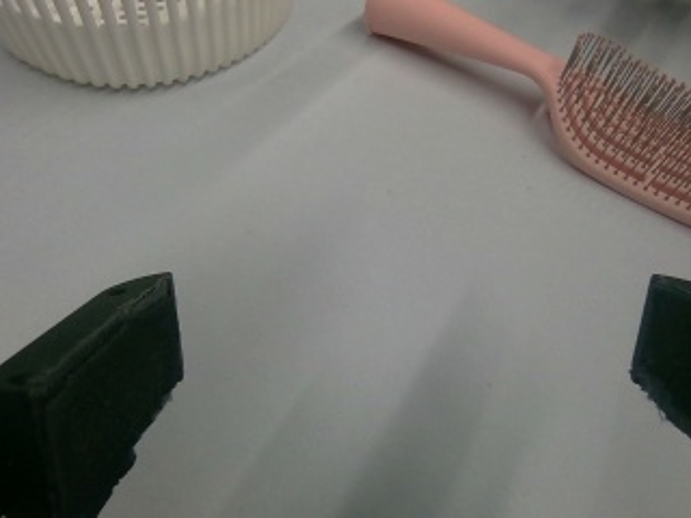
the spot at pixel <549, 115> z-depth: 9.4 inches.
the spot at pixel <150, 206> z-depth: 7.0 inches.
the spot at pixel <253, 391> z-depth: 5.6 inches.
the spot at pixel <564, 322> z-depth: 6.6 inches.
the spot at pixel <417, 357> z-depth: 6.0 inches.
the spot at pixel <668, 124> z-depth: 8.6 inches.
